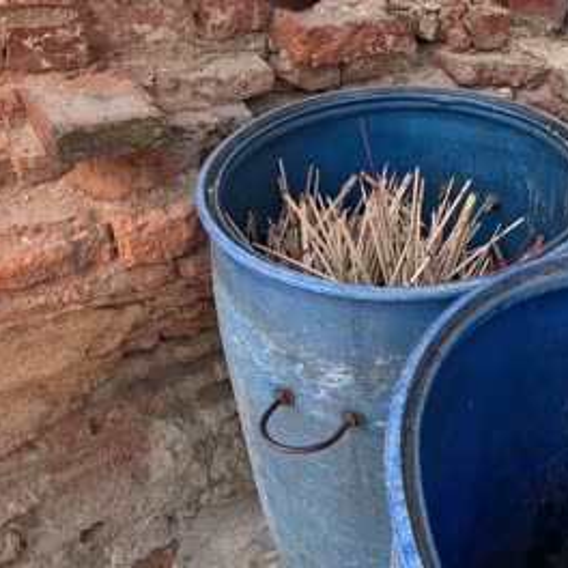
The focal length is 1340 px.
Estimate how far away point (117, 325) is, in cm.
213.1
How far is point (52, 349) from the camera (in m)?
2.078
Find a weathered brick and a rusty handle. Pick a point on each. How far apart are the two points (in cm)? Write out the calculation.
Weathered brick: pixel (93, 117), depth ≈ 190.4 cm
Rusty handle: pixel (289, 401), depth ≈ 187.0 cm
Difference in the image plane ≈ 48.8 cm
Depth difference = 190.4 - 187.0 = 3.4 cm
Total distance = √(difference in the image plane² + depth difference²) = √(48.8² + 3.4²) = 48.9 cm
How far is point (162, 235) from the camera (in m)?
2.048
